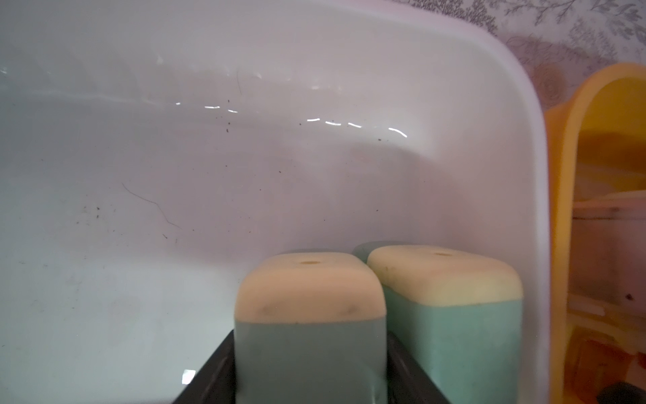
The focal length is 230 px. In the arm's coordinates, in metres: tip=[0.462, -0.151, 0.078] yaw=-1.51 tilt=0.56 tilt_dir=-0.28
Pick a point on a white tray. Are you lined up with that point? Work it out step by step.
White tray: pixel (124, 267)
Spot straight below the gripper: (314, 336)
Error right in the image ≈ -0.104 m
Error up in the image ≈ 0.021 m
Image right, in the arm's axes = (cos(yaw), sin(yaw)) = (cos(-1.51), sin(-1.51)) = (0.061, -0.998)
Image up, in the arm's axes = (-sin(yaw), cos(yaw)) = (0.998, 0.061)
Move = error right · image right + error up · image up = -0.104 · (0.061, -0.998) + 0.021 · (0.998, 0.061) = (0.015, 0.105) m
Target = tip + move = (0.462, -0.151) + (0.015, 0.105) = (0.477, -0.046) m
Length of the move = √(0.015² + 0.105²) = 0.106 m
Lined up (within 0.02 m)? 0.106 ≥ 0.02, so no
